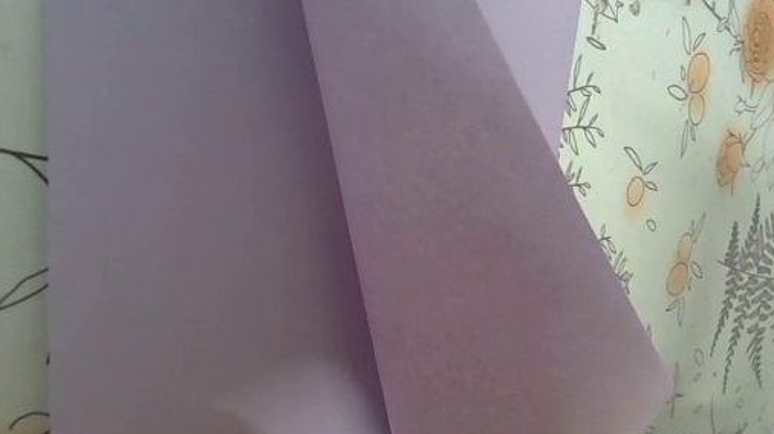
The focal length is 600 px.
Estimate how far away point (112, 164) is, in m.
0.07
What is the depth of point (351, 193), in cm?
8.8
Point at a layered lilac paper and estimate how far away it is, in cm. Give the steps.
Position in the image: (286, 277)
Endpoints: (52, 281), (615, 281)
Span in pixels = 615 − 52 = 563 px
Physical span ≈ 7.9 cm
Depth = focal length × physical span / span in pixels = 600 × 7.9 / 563 = 8.4 cm
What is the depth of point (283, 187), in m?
0.09
